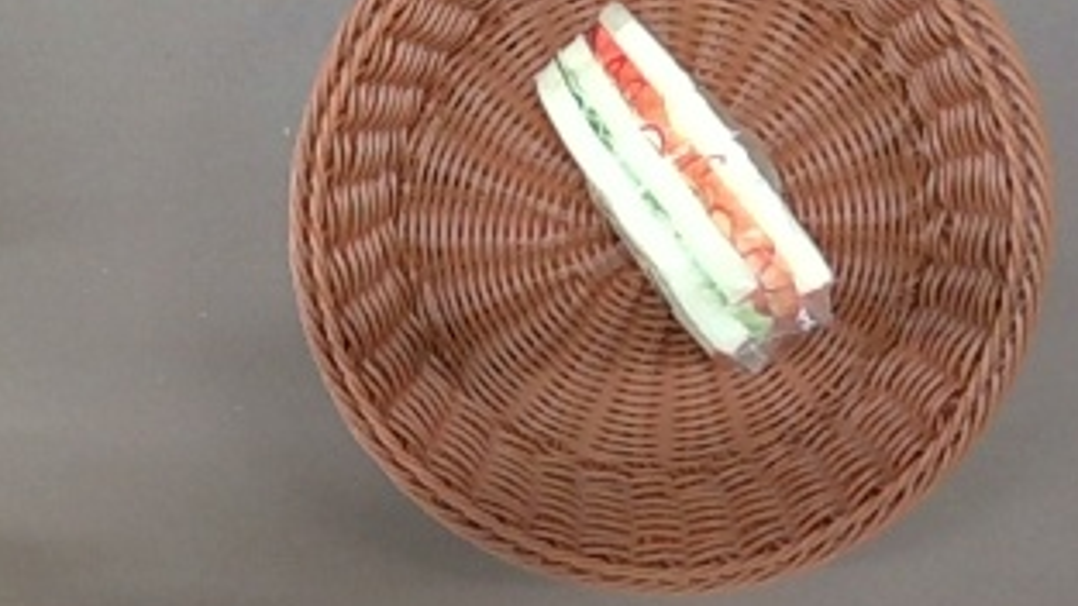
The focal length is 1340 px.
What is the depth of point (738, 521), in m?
0.56
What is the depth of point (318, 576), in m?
0.61
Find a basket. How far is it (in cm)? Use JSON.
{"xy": [473, 342], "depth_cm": 56.8}
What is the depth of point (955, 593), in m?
0.61
